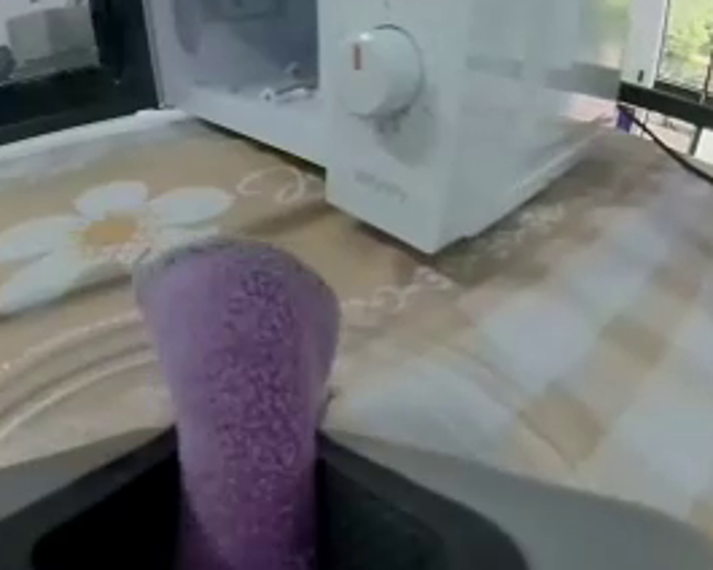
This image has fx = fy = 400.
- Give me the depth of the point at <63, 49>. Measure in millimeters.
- About 320 mm.
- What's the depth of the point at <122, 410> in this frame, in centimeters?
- About 12.8 cm.
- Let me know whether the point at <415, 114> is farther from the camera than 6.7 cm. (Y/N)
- Y.
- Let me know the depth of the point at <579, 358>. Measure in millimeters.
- About 173 mm.
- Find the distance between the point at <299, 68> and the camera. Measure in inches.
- About 18.9 in.
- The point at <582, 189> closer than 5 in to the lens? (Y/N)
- N.
